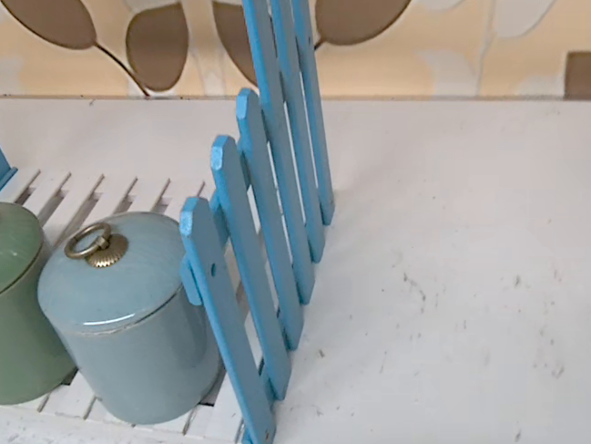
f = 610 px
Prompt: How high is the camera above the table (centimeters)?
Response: 32 centimetres

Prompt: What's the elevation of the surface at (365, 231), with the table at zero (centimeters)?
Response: 0 centimetres

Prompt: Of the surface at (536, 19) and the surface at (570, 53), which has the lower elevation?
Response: the surface at (570, 53)

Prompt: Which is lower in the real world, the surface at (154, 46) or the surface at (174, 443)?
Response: the surface at (174, 443)

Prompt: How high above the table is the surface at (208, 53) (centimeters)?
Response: 3 centimetres

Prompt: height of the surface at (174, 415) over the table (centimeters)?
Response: 2 centimetres

